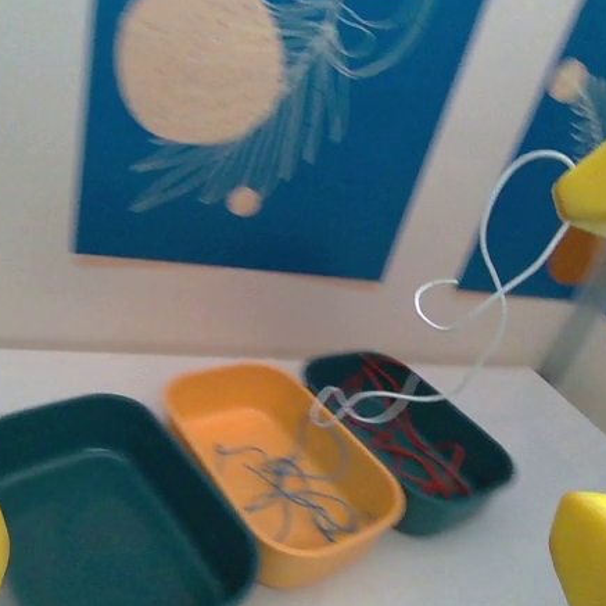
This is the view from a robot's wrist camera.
required lateral move for the dark teal bin at x=133, y=559 - left
vertical error from the gripper axis to the dark teal bin at x=133, y=559, wrist view - 11.8 inches down
the dark teal bin at x=133, y=559 range from camera - 17.6 inches
